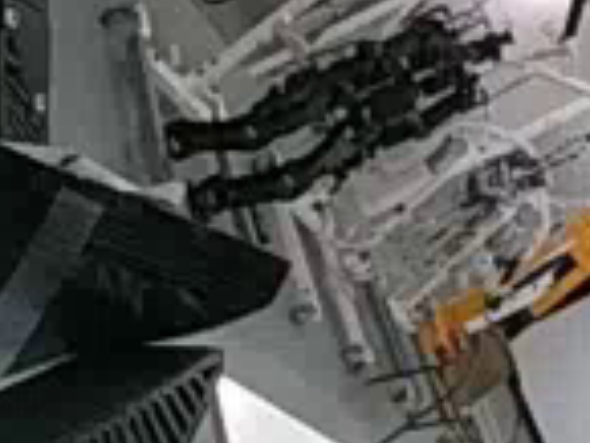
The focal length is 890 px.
At what distance from the camera does the spot at pixel column 539, row 30 appear? -> 18.2 ft
At what distance from the camera does the spot at pixel column 168, row 412 appear? -> 0.6 ft
At what distance from the camera does the spot at pixel column 128, row 103 appear? -> 11.3 ft
At what distance from the camera does the spot at pixel column 531, row 18 appear? -> 18.1 ft
At what distance from the camera does the spot at pixel column 575, row 323 appear? -> 27.4 ft
Please give distance of the spot at pixel column 128, row 103 from the spot at pixel column 575, row 323. -> 19.9 ft
